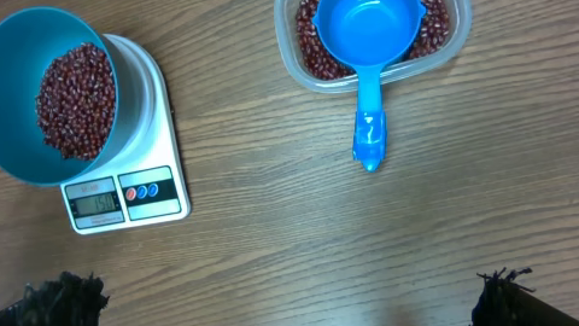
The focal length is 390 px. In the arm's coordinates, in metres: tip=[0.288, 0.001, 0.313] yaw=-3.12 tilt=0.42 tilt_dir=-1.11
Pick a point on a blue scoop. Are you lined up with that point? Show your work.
Blue scoop: pixel (372, 11)
Going straight down, the gripper lands at: (348, 175)
Error right in the picture ≈ 0.021 m
Error up in the picture ≈ 0.159 m
Picture right, in the arm's axes = (cos(yaw), sin(yaw)) = (cos(-3.12), sin(-3.12)) = (-1.000, -0.022)
Picture up, in the arm's axes = (-sin(yaw), cos(yaw)) = (0.022, -1.000)
Move = error right × picture right + error up × picture up = 0.021 × (-1.000, -0.022) + 0.159 × (0.022, -1.000) = (-0.018, -0.159) m
Goal = tip + move = (0.288, 0.001) + (-0.018, -0.159) = (0.270, -0.158) m
Distance to move = √((-0.018)² + (-0.159)²) = 0.160 m
Lined up (within 0.02 m)? 0.160 ≥ 0.02, so no
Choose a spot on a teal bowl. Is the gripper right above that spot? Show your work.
Teal bowl: pixel (42, 31)
Going straight down, the gripper lands at: (348, 175)
Error right in the picture ≈ -0.307 m
Error up in the picture ≈ 0.145 m
Picture right, in the arm's axes = (cos(yaw), sin(yaw)) = (cos(-3.12), sin(-3.12)) = (-1.000, -0.022)
Picture up, in the arm's axes = (-sin(yaw), cos(yaw)) = (0.022, -1.000)
Move = error right × picture right + error up × picture up = -0.307 × (-1.000, -0.022) + 0.145 × (0.022, -1.000) = (0.310, -0.138) m
Goal = tip + move = (0.288, 0.001) + (0.310, -0.138) = (0.598, -0.137) m
Distance to move = √(0.310² + (-0.138)²) = 0.339 m
Lined up (within 0.02 m)? 0.339 ≥ 0.02, so no
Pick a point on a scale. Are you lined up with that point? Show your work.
Scale: pixel (128, 194)
Going straight down, the gripper lands at: (348, 175)
Error right in the picture ≈ -0.247 m
Error up in the picture ≈ -0.028 m
Picture right, in the arm's axes = (cos(yaw), sin(yaw)) = (cos(-3.12), sin(-3.12)) = (-1.000, -0.022)
Picture up, in the arm's axes = (-sin(yaw), cos(yaw)) = (0.022, -1.000)
Move = error right × picture right + error up × picture up = -0.247 × (-1.000, -0.022) + (-0.028) × (0.022, -1.000) = (0.246, 0.033) m
Goal = tip + move = (0.288, 0.001) + (0.246, 0.033) = (0.534, 0.034) m
Distance to move = √(0.246² + 0.033²) = 0.248 m
Lined up (within 0.02 m)? 0.248 ≥ 0.02, so no
